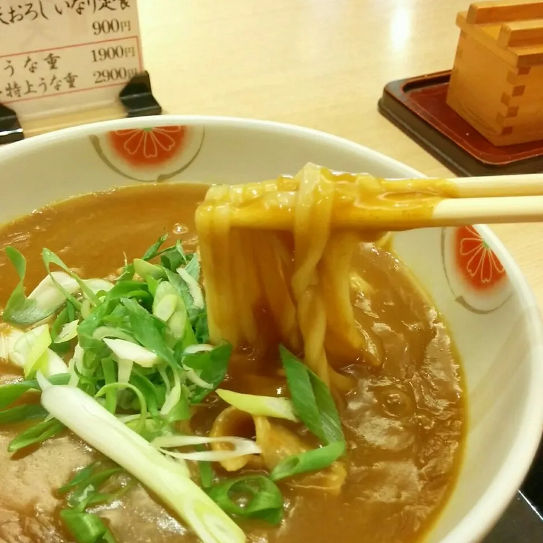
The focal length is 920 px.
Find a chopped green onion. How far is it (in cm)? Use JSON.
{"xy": [312, 399], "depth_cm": 33.1}
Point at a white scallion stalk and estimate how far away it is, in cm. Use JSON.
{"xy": [206, 455], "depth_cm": 32.0}
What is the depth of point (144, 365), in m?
0.332
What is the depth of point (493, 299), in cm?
35.7
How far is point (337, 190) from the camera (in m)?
0.318
